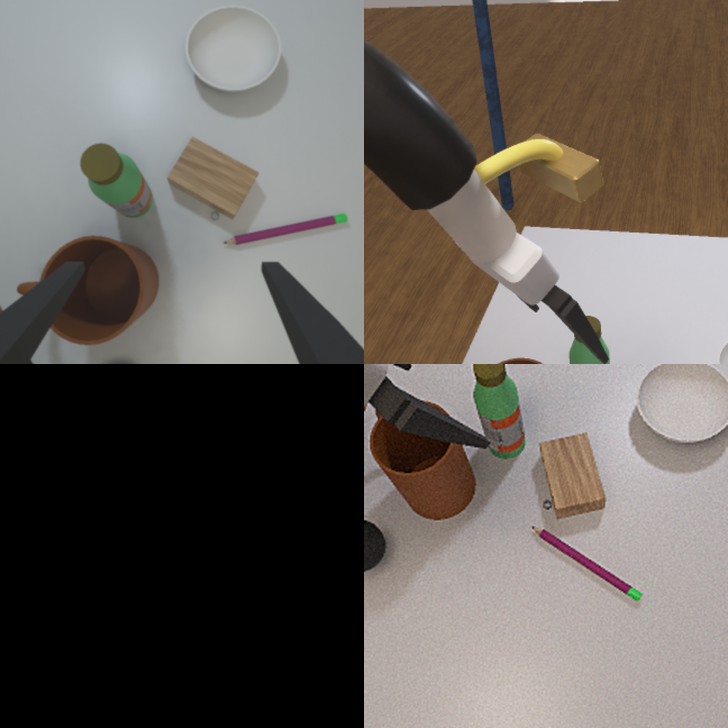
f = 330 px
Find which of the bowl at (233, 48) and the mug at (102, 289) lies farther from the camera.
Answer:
The bowl
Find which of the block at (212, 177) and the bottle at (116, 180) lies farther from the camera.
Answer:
The block
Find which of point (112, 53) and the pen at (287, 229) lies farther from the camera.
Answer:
Point (112, 53)
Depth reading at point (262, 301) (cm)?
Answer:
Approximately 35.4 cm
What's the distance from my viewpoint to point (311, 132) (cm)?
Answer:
Approximately 40.0 cm
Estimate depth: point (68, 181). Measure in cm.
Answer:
Approximately 39.8 cm
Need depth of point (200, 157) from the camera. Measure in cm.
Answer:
Approximately 36.8 cm
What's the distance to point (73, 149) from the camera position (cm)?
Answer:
Approximately 40.7 cm
